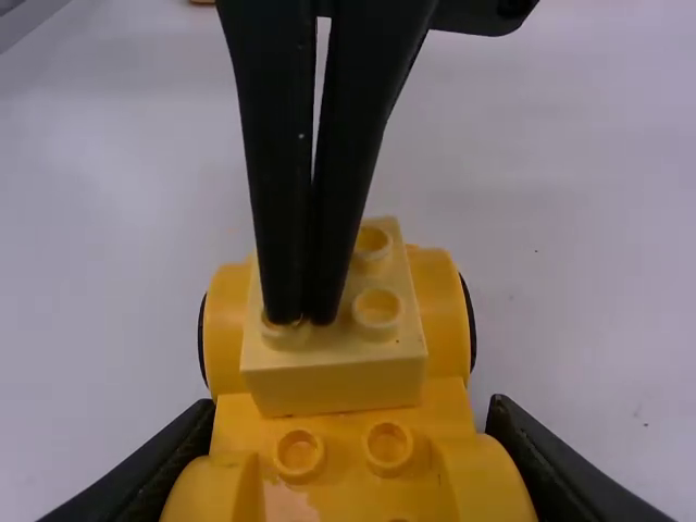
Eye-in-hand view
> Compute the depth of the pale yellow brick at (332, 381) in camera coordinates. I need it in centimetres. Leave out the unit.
7.4
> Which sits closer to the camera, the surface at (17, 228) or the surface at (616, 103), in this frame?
surface at (17, 228)
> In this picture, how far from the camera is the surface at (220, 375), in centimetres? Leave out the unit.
8.7
